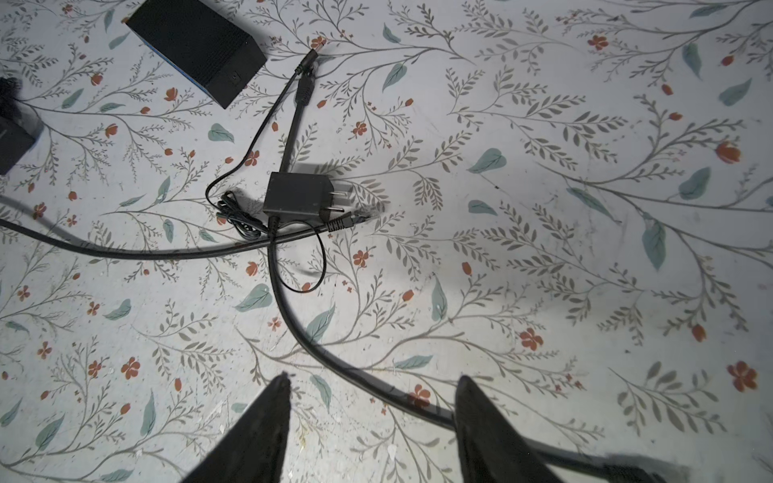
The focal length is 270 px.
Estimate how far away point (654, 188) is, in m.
0.207
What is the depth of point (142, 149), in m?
0.282
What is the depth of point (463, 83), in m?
0.249
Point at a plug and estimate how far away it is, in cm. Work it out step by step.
Location: (299, 193)
Edges: (303, 221), (305, 173)
Size in the image = √((305 - 303)² + (221 - 173)²) = 48 px
Actual size ≈ 3.6 cm
Depth = focal length × actual size / size in the image = 270 × 3.6 / 48 = 20.2 cm
